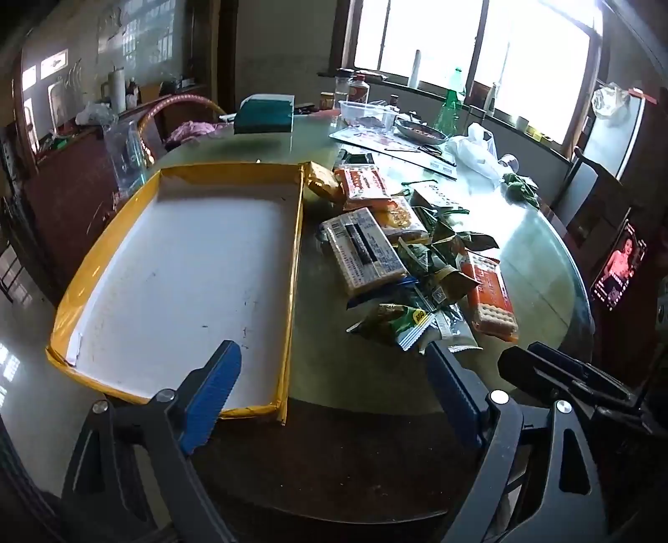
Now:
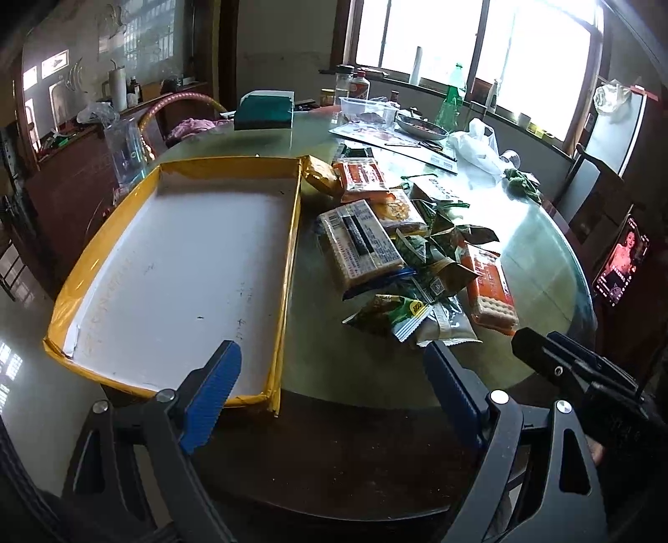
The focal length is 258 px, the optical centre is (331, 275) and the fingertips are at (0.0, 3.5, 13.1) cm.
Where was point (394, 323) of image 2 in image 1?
[398, 332]
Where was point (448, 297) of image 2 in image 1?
[449, 305]
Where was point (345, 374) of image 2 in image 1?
[350, 382]
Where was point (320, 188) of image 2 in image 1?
[322, 194]
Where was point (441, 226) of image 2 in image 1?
[442, 233]
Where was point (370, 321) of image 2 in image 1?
[374, 330]
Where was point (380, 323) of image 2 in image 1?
[384, 331]
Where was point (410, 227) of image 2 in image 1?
[412, 235]
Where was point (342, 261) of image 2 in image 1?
[346, 270]
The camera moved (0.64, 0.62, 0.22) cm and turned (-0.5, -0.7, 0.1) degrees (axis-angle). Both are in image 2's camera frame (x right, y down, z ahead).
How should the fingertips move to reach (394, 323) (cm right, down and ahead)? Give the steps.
In image 1: (398, 332)
Lens distortion: small
Without the rotation = (398, 332) rotated by (0.5, 0.7, -0.1) degrees = (401, 330)
Parallax in x = 401 - 394 = 7 px, too small to triangulate
Depth ~ 18.2 cm
Right of the camera ~ 4.6 cm
Down from the camera ~ 3.5 cm
From the fingertips = (right, down, depth) - fingertips = (4.6, 3.5, 18.2) - (0.0, 3.5, 13.1) = (4.6, 0.0, 5.1) cm
Between the fingers? no
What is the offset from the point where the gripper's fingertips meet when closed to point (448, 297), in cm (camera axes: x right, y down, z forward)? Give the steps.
In image 1: (449, 305)
Lens distortion: small
Without the rotation = (449, 305) rotated by (0.5, 0.7, -0.1) degrees = (453, 303)
Parallax in y = 303 - 297 = 6 px, too small to triangulate
Depth ~ 23.0 cm
Right of the camera ~ 11.3 cm
Down from the camera ~ 2.1 cm
From the fingertips = (right, down, depth) - fingertips = (11.3, 2.1, 23.0) - (0.0, 3.5, 13.1) = (11.3, -1.4, 9.9) cm
Between the fingers? no
